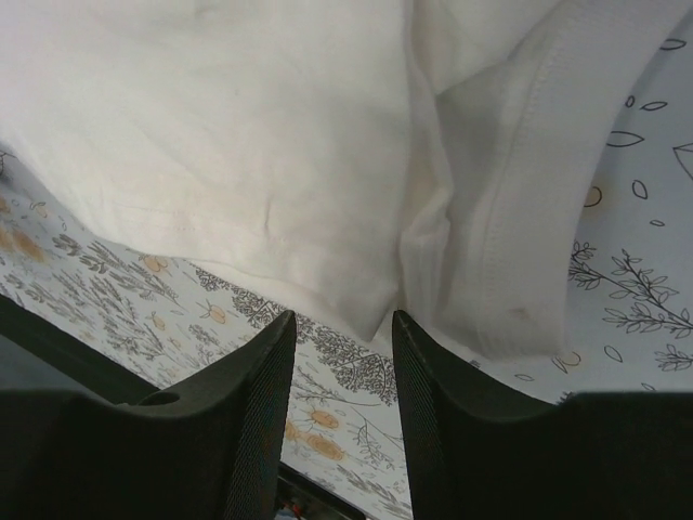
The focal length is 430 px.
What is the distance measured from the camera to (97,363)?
408 mm

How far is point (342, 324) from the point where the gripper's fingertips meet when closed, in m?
0.01

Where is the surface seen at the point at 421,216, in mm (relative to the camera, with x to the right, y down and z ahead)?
(21, -14, 120)

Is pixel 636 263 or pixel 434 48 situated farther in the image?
pixel 636 263

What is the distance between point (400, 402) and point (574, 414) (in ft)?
0.31

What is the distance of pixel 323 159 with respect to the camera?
0.13 m

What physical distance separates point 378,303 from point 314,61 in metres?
0.08

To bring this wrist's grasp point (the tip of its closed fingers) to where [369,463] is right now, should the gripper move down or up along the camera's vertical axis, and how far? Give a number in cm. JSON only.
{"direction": "down", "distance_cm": 11.1}

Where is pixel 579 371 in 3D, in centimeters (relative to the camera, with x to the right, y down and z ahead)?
(8.5, 3.9, 15.3)

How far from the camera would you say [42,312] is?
387 millimetres

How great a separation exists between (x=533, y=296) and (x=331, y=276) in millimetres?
67

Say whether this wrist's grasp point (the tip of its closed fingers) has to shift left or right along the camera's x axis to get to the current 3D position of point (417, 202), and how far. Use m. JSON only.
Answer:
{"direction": "right", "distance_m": 0.021}

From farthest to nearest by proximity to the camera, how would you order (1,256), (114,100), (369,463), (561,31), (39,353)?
1. (39,353)
2. (1,256)
3. (369,463)
4. (114,100)
5. (561,31)

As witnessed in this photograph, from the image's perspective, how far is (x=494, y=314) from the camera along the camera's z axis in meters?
0.13

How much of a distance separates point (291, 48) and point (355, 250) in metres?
0.06

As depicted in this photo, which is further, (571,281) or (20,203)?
(20,203)

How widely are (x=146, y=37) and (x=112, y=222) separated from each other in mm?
79

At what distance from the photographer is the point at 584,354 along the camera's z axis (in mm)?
148

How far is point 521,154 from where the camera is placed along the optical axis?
115mm

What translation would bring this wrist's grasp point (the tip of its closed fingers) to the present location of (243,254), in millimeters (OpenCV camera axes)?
(-38, -23, 14)

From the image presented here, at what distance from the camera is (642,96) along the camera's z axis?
9.6 cm

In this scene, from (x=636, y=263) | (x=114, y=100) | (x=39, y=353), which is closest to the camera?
(x=636, y=263)

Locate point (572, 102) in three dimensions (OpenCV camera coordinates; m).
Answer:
(0.054, -0.039, 0.102)

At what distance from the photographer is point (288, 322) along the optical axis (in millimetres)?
131

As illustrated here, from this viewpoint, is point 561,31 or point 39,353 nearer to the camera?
point 561,31

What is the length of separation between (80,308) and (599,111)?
36.8cm

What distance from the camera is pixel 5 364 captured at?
61.2cm
